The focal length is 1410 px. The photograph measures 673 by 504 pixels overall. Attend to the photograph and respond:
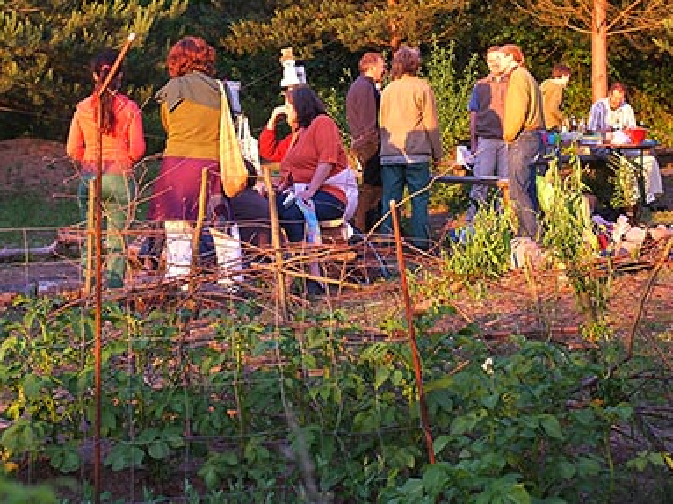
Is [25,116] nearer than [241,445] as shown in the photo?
No

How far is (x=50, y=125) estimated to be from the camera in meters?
20.0

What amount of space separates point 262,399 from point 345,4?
1718cm

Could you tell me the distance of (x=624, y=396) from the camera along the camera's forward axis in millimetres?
4399

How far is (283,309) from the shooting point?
486 centimetres

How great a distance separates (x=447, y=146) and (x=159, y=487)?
45.0 ft

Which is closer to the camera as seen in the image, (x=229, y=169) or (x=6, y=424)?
(x=6, y=424)

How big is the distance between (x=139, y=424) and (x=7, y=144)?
14.7 meters

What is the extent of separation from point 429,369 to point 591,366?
492mm

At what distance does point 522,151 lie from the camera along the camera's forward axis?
32.3ft

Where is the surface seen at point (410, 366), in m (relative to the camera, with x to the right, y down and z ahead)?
(0.23, 0.35, 4.41)

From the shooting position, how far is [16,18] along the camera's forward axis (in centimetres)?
1611

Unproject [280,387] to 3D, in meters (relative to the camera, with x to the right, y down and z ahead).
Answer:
(-0.17, 0.42, 4.38)

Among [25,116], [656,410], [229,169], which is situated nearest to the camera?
[656,410]

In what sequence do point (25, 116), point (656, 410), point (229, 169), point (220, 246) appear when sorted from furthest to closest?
point (25, 116)
point (229, 169)
point (220, 246)
point (656, 410)

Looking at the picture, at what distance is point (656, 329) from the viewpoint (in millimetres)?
6203

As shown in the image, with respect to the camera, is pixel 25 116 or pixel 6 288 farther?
pixel 25 116

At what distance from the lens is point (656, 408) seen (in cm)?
445

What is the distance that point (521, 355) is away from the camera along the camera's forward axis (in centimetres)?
420

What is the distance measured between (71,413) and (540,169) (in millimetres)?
7440

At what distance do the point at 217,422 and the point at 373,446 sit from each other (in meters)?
0.49

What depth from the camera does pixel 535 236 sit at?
30.0 ft

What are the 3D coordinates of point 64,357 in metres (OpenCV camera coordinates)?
(-0.89, 0.34, 4.57)
